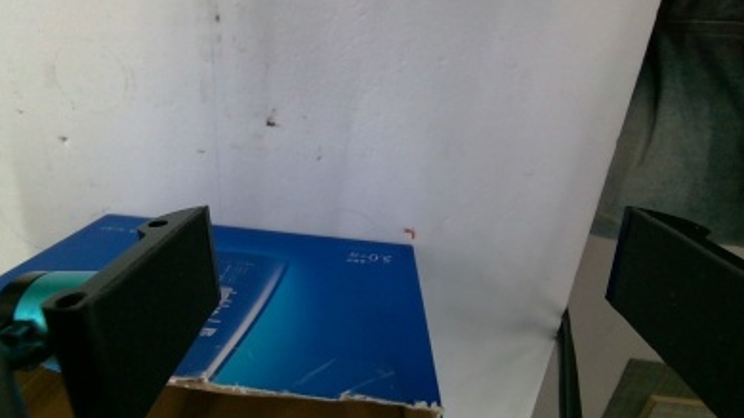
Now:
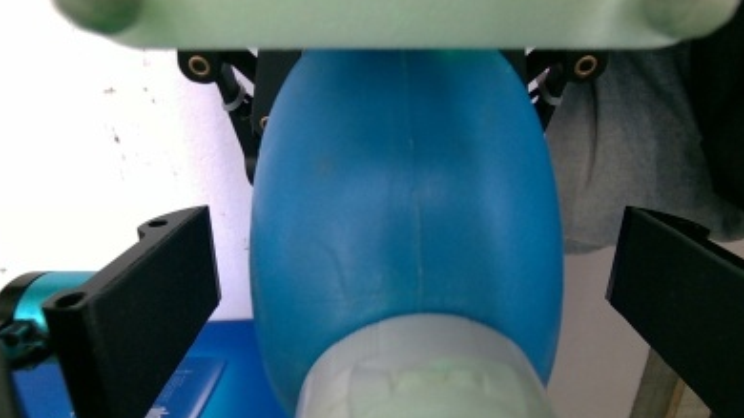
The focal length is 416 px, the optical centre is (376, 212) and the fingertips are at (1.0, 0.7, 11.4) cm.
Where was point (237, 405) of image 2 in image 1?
[305, 298]
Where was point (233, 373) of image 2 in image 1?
[296, 273]
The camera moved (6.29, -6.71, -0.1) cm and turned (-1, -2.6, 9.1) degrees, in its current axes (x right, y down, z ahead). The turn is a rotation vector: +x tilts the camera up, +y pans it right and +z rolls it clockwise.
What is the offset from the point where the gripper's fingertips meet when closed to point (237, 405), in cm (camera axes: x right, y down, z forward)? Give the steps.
In image 1: (305, 298)
Lens distortion: small
Without the rotation = (305, 298) rotated by (1, 2.6, -9.1) degrees = (338, 299)
Shift in y = 299 - 405 = -106 px
Pixels from centre = 299 - 212 = 87 px
Depth = (focal length * move down - pixels from centre * move ahead) / shift = (416 * (-6.71) - 87 * (-0.1)) / (-106) = (-2791.36 - (-8.7)) / (-106) = -2782.66 / (-106) = 26.3 cm
Right of the camera ~ -8.8 cm
Down from the camera ~ 12.3 cm
From the fingertips = (right, down, depth) - fingertips = (-8.8, 12.3, 26.3) - (1.0, 0.7, 11.4) = (-9.8, 11.6, 14.9) cm
Between the fingers? no
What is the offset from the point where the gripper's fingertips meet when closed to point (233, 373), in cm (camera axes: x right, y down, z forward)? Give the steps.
In image 1: (296, 273)
Lens distortion: small
Without the rotation = (296, 273) rotated by (1, 2.6, -9.1) degrees = (325, 275)
Shift in y = 275 - 373 = -98 px
Pixels from centre = 275 - 212 = 63 px
Depth = (focal length * move down - pixels from centre * move ahead) / shift = (416 * (-6.71) - 63 * (-0.1)) / (-98) = (-2791.36 - (-6.3)) / (-98) = -2785.06 / (-98) = 28.4 cm
Right of the camera = (x - centre x) * depth / focal length = (233 - 376) * 28.4 / 416 = -9.8 cm
Down from the camera = (y - centre y) * depth / focal length = (373 - 212) * 28.4 / 416 = 11.0 cm
From the fingertips = (right, down, depth) - fingertips = (-9.8, 11.0, 28.4) - (1.0, 0.7, 11.4) = (-10.8, 10.3, 17.0) cm
Between the fingers? no
